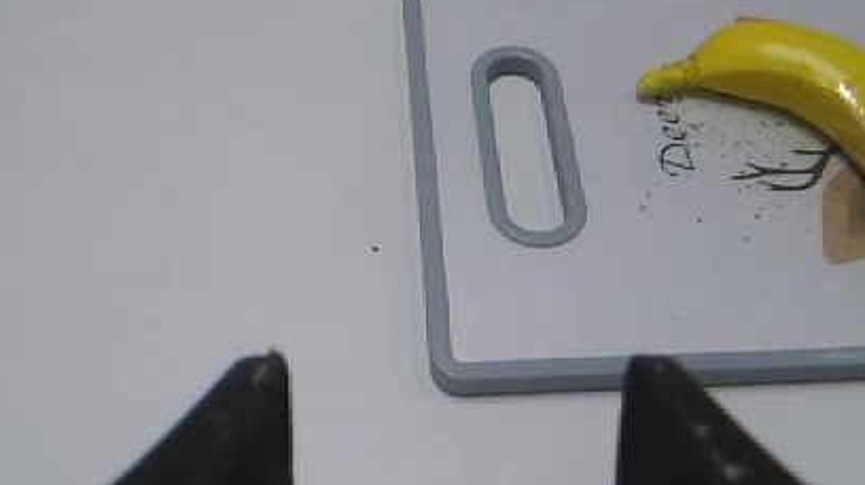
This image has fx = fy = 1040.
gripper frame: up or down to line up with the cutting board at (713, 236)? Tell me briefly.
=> It's down in the gripper's frame.
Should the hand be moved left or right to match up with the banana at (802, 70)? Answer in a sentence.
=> Relative to the gripper, the banana at (802, 70) is on the right.
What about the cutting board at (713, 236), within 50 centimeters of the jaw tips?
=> yes
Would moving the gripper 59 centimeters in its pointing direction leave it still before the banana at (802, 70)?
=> no
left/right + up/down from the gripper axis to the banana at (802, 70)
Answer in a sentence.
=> It's 15.2 centimeters to the right and 4.9 centimeters down in the gripper's frame.
